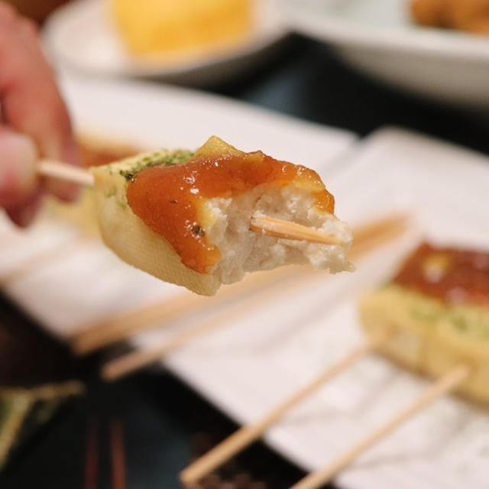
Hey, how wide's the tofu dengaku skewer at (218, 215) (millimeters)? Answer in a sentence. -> The physical width of the tofu dengaku skewer at (218, 215) comes out to 31 millimetres.
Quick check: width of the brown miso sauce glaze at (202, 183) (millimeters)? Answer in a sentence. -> The width across the brown miso sauce glaze at (202, 183) works out to 21 millimetres.
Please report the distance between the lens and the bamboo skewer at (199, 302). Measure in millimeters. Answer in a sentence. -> The bamboo skewer at (199, 302) appears at a camera distance of 378 millimetres.
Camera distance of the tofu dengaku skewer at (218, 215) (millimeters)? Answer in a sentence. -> The distance between the camera and the tofu dengaku skewer at (218, 215) comes out to 223 millimetres.
